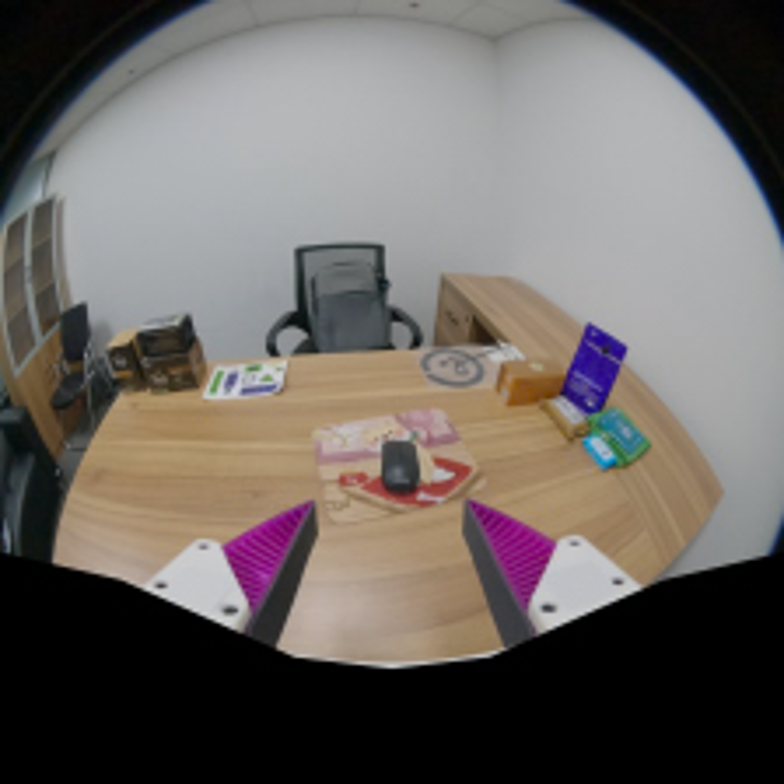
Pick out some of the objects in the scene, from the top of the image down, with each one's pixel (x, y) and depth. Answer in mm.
black office chair: [309, 260]; 1281 mm
grey backpack: [348, 299]; 1257 mm
blue snack pouch: [596, 365]; 584 mm
brown cardboard box: [169, 372]; 574 mm
brown cardboard box: [519, 383]; 605 mm
brown snack package: [561, 411]; 588 mm
green packet: [614, 428]; 544 mm
blue snack pouch: [603, 456]; 495 mm
black computer mouse: [400, 474]; 452 mm

